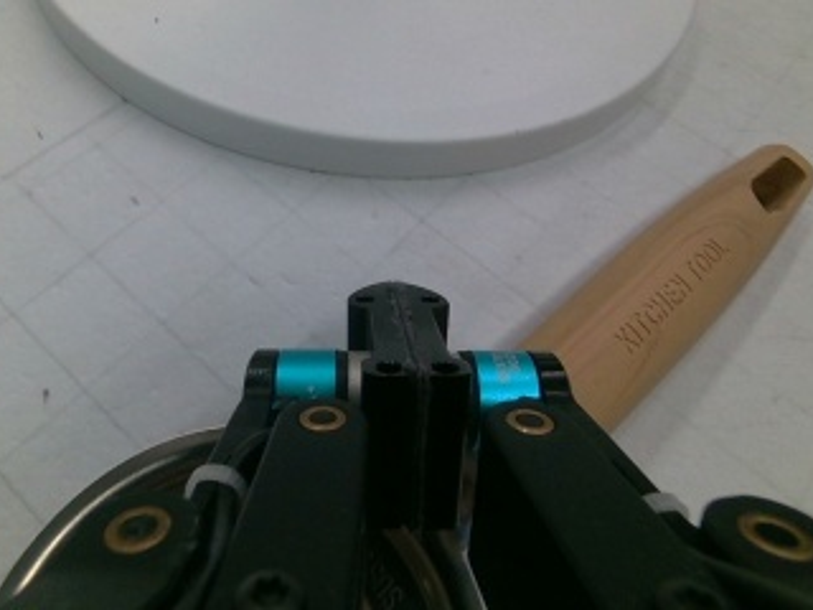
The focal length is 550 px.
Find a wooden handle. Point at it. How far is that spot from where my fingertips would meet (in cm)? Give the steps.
Where the fingertips would meet: at (387, 341), depth ≈ 11.4 cm
Wooden handle: at (623, 329), depth ≈ 10.6 cm
Forward = object depth - fingertip depth = 10.6 - 11.4 = -0.8 cm
Right of the fingertips ≈ 4.5 cm
Down from the fingertips ≈ -0.3 cm
Distance = √(forward² + right² + down²) = √((-0.8)² + 4.5² + (-0.3)²) = 4.6 cm
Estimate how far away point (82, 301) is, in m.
0.114
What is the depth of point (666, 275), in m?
0.119
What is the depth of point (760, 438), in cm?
11.3
